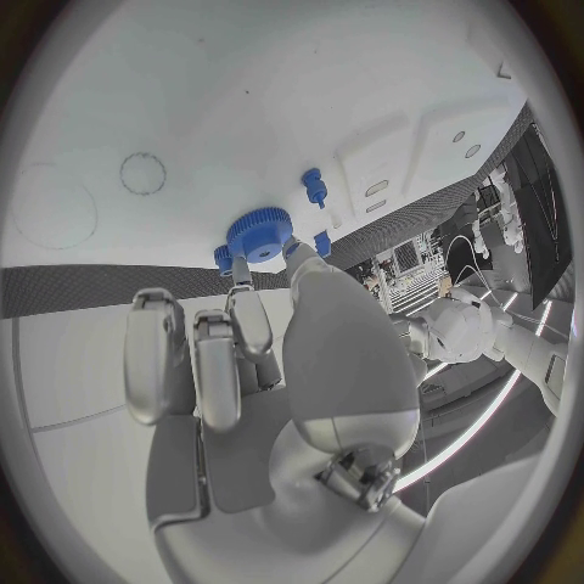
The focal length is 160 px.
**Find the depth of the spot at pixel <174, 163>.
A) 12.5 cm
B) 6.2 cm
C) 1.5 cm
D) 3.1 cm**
B

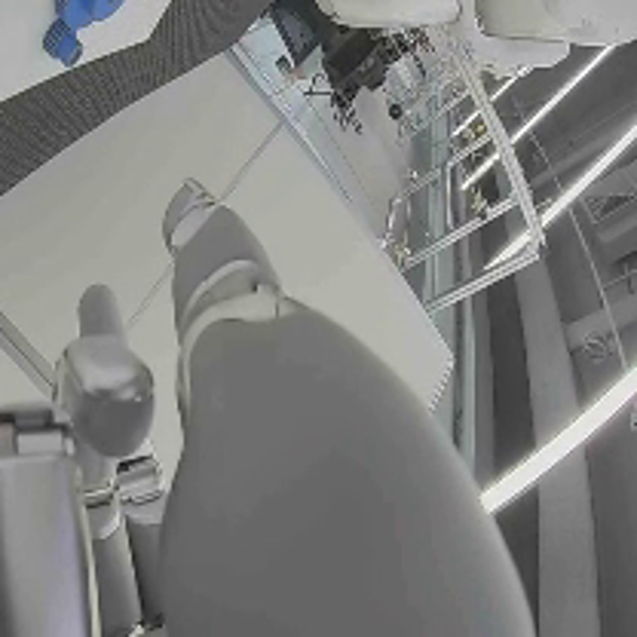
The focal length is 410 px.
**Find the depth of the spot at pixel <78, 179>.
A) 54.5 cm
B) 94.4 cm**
B

